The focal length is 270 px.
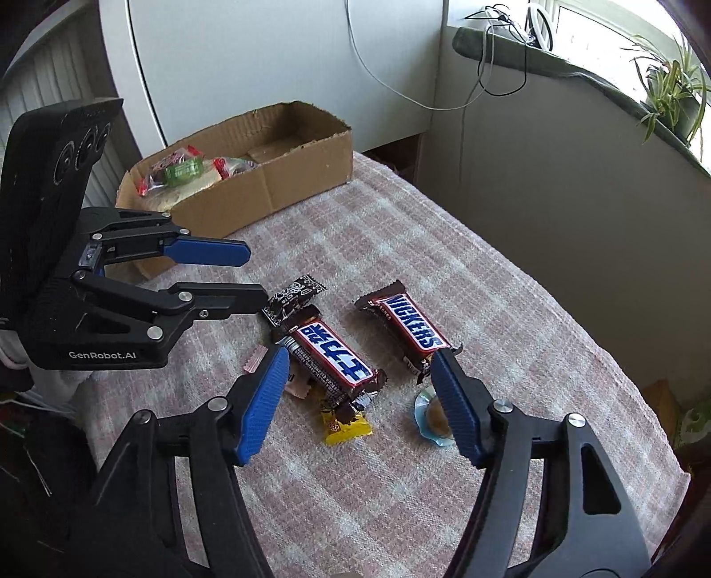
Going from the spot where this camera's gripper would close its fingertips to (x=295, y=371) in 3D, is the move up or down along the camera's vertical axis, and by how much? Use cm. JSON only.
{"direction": "down", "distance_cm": 2.3}

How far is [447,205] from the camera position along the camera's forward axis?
2.479 ft

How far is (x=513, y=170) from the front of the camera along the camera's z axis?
51.3 centimetres

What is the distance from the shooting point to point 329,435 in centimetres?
14.2

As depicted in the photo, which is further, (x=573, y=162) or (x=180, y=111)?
(x=573, y=162)

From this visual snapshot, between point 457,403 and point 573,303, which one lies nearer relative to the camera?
point 457,403

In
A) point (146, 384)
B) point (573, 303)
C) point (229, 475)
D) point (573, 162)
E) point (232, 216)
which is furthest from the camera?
point (573, 303)

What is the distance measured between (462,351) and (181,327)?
0.18 m

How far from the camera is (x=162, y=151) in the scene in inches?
10.43

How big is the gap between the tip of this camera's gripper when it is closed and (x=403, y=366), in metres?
0.06

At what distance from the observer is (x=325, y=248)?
0.780 ft

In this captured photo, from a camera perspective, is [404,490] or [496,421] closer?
[496,421]

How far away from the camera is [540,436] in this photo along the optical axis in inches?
2.35

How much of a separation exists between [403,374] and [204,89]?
1.444 ft

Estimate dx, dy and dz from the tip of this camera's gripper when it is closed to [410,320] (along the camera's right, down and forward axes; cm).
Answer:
(3.4, -1.1, 4.5)

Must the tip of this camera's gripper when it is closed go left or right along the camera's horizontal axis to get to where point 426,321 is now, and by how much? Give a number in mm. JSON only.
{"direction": "right", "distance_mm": 45}

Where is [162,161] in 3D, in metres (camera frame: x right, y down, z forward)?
(-0.217, -0.133, 0.227)

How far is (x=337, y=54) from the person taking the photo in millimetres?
367

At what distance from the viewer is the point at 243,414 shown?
0.234 ft

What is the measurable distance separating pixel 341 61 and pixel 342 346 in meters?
0.49

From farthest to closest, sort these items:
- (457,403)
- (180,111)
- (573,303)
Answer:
1. (573,303)
2. (180,111)
3. (457,403)

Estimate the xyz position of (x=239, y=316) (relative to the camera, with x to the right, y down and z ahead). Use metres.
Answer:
(-0.092, 0.028, 0.200)

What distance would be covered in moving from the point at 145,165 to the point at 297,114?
22.7 cm

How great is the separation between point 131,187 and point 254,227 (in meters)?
0.20

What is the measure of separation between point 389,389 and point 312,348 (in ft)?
0.19

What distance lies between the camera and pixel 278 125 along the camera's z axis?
1.125 feet

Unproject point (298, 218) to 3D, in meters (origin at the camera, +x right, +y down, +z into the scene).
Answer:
(-0.057, -0.061, 0.261)
